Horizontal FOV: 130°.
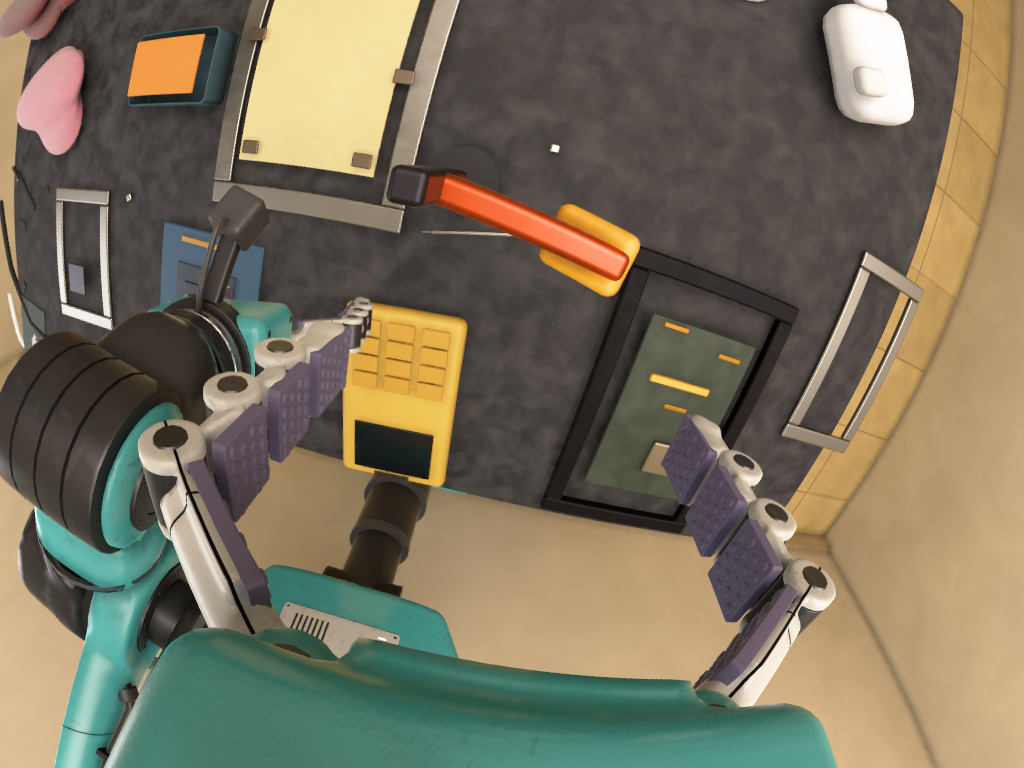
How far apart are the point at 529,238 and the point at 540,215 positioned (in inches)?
0.82

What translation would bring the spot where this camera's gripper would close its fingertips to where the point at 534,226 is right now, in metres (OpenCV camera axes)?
(0.017, -0.132, 0.198)

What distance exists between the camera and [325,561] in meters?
1.16

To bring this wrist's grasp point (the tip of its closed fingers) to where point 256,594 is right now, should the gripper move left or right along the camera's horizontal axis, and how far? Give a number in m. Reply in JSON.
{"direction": "left", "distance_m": 0.039}

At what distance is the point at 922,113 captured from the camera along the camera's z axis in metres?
0.43

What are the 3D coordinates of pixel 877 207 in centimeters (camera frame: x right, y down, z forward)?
(58.1, -28.0, 51.4)

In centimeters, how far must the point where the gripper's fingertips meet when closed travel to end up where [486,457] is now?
60.1

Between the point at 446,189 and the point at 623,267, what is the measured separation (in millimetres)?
158

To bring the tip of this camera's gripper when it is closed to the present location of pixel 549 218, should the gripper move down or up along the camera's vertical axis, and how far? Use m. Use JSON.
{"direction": "up", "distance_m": 0.139}

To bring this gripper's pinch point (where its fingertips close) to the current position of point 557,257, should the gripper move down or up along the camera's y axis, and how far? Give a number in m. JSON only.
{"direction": "up", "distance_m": 0.116}

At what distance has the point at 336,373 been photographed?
0.13 metres

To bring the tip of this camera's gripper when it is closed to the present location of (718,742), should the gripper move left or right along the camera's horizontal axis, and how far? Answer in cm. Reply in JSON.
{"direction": "right", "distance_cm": 2.1}

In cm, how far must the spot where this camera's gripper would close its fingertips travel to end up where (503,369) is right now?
51.7

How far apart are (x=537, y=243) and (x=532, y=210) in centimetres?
2.8

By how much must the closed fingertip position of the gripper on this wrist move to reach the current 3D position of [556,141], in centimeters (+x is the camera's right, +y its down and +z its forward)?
(5.6, -31.6, 37.1)

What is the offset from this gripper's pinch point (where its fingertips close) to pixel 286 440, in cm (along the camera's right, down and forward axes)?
(-5.9, 0.9, -4.4)

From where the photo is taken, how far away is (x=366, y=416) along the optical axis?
681mm

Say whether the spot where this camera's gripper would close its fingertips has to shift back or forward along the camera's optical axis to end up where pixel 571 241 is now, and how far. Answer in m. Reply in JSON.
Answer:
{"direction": "forward", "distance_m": 0.202}

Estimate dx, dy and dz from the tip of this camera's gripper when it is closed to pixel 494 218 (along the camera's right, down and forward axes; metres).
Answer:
(-0.016, -0.138, 0.196)

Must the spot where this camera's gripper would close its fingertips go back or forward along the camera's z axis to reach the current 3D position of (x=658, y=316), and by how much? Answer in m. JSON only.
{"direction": "forward", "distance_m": 0.445}
